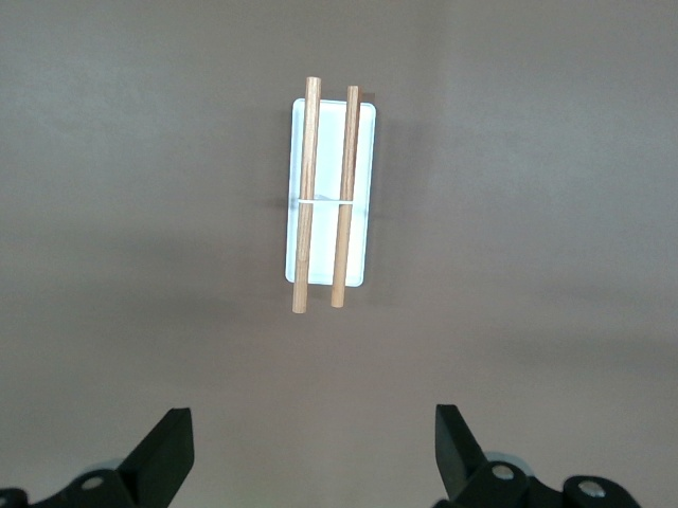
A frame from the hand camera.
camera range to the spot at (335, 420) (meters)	0.604
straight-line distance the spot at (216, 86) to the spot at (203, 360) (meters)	0.373
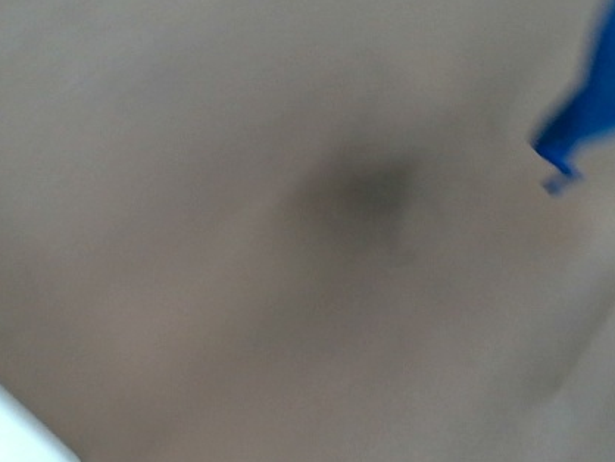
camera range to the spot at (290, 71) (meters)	0.434
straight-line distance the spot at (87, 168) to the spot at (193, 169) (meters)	0.072
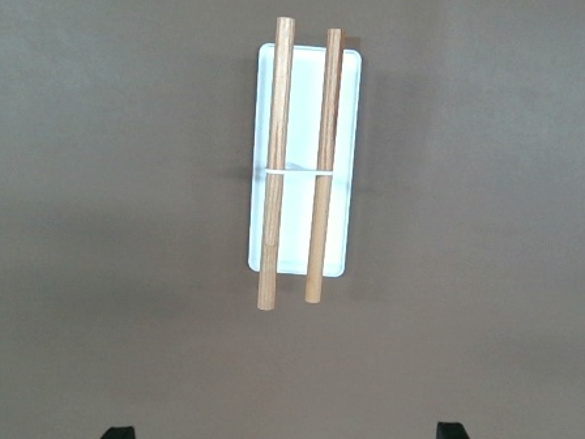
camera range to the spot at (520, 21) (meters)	0.515
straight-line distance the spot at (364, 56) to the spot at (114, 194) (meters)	0.304
